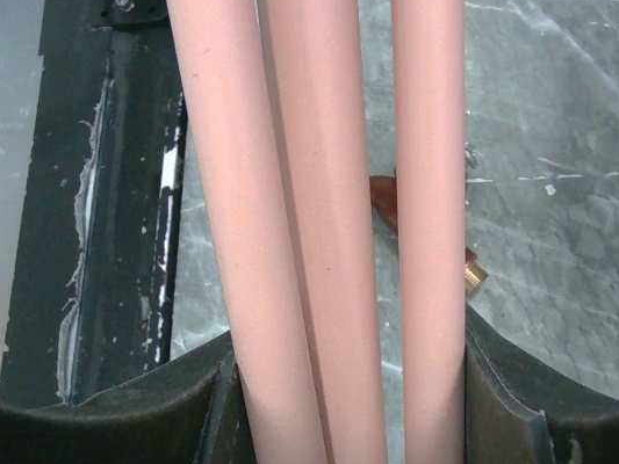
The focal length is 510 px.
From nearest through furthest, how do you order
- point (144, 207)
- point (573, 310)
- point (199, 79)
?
1. point (199, 79)
2. point (573, 310)
3. point (144, 207)

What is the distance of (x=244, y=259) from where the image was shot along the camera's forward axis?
0.088m

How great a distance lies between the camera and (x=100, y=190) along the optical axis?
39.6 cm

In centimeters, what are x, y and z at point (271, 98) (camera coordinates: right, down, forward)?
(-0.6, -2.4, 9.2)

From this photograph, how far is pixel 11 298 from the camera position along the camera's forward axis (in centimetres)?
39.3

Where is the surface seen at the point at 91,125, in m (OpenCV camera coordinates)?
(-0.161, -0.080, 0.409)

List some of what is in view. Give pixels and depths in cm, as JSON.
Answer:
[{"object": "legs", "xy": [340, 198], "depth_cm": 9.5}]

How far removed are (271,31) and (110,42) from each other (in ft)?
1.253

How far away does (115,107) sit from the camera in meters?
0.410

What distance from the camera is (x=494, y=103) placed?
13.00 inches

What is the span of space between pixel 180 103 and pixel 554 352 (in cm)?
31.6

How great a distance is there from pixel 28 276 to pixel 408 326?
36.5cm

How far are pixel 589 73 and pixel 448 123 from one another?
0.960 ft

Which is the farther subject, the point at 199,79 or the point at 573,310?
the point at 573,310

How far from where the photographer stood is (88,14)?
43.1cm

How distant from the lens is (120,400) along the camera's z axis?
7.6cm

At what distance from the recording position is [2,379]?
0.378 metres
